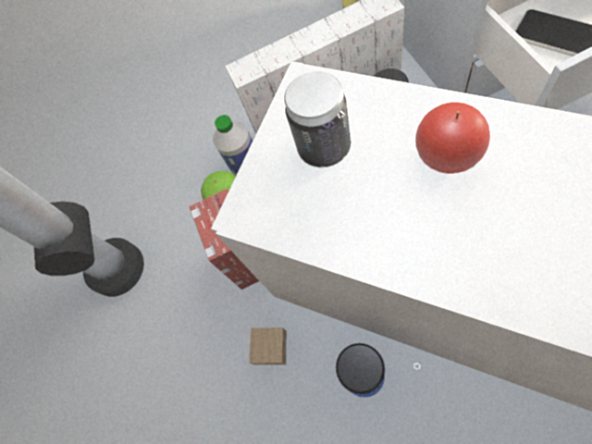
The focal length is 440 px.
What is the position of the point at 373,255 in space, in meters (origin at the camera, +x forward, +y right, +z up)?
(0.459, 0.080, -0.035)

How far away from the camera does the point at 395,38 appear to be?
2.517 ft

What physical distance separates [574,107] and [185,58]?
83.1 centimetres

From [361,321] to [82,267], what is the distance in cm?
45.1

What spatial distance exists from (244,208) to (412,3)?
1.882ft

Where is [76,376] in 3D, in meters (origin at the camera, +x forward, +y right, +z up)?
(0.781, -0.390, -0.273)

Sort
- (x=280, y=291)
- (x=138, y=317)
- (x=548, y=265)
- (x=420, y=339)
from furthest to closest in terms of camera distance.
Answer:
1. (x=138, y=317)
2. (x=280, y=291)
3. (x=420, y=339)
4. (x=548, y=265)

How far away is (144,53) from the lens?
3.534 ft

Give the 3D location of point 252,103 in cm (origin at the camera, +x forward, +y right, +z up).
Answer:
(75.4, -7.4, 20.4)

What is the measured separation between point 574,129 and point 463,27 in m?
0.31

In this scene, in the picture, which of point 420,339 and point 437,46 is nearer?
point 420,339

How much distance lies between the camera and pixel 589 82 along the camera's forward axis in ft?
2.10

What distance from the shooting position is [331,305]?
64.0 cm

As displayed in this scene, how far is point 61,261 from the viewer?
672 millimetres

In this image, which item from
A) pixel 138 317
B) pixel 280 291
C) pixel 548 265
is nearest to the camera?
pixel 548 265

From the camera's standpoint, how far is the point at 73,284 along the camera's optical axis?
0.86 meters

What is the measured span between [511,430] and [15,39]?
1.44m

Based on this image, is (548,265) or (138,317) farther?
(138,317)

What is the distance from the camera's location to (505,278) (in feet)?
1.40

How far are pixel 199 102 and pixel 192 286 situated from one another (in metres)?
0.42

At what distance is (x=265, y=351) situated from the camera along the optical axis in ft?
2.32

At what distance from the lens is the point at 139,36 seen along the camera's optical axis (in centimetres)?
110.5
